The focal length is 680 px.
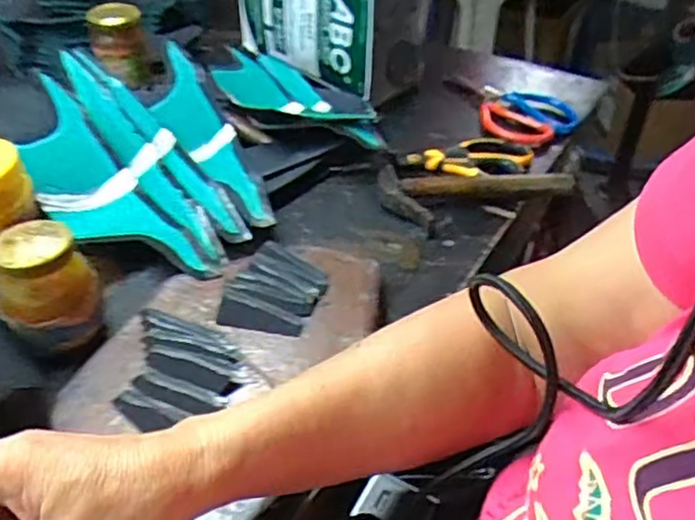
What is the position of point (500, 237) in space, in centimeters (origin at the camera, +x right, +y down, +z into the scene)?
(13.7, -2.1, 61.5)

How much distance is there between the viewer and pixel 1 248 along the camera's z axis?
0.457 m

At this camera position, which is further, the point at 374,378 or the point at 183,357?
the point at 183,357

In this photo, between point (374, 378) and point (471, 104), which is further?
point (471, 104)

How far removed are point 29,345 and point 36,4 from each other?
52.2 cm

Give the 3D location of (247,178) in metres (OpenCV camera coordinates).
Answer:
(-0.094, -0.076, 0.628)

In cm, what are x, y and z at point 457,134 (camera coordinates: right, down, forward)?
(12.4, -14.2, 77.0)

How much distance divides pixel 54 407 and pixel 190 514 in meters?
0.189

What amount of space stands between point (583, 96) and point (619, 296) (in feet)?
1.804

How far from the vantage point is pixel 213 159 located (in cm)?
66.7

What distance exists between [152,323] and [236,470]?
0.214 m

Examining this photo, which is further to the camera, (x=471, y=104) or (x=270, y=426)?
(x=471, y=104)

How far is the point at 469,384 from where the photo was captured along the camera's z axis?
1.205 ft

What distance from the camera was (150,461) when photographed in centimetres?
29.7

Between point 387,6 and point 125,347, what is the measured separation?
0.440m

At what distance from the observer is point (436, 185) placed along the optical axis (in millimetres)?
650

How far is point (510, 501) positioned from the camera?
33.9 cm

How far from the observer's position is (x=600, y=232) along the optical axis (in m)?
0.348

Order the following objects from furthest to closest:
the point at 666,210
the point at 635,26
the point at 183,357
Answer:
the point at 635,26 → the point at 183,357 → the point at 666,210

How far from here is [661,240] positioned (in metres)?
0.283

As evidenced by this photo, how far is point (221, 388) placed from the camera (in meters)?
0.450

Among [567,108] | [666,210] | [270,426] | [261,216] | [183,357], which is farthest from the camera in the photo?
[567,108]

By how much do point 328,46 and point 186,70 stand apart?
0.163m
